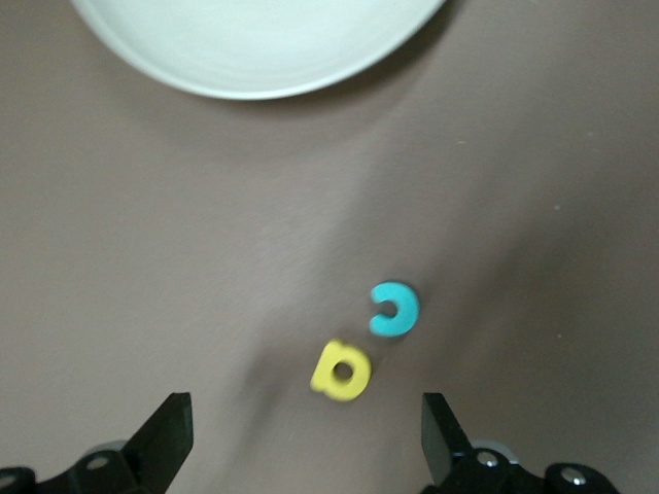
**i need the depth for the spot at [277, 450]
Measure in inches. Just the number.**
7.9

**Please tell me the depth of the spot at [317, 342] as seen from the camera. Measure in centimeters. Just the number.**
19.8

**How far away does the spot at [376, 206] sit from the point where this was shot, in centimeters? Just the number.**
19.5

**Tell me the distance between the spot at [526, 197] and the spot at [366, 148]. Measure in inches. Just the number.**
3.1

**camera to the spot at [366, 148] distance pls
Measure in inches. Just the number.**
7.7

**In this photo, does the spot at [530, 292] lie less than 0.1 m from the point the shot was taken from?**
No.

